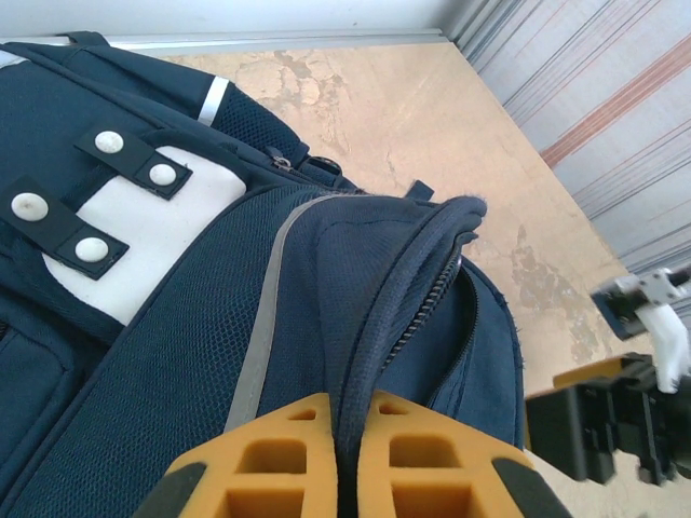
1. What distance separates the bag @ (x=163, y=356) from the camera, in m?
0.154
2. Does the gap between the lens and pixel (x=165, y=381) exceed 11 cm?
yes
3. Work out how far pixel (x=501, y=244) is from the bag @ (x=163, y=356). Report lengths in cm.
42.5
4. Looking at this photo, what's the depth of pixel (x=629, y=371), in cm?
28.6
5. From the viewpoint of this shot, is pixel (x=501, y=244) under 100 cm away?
yes
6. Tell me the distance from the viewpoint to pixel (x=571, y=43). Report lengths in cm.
61.3
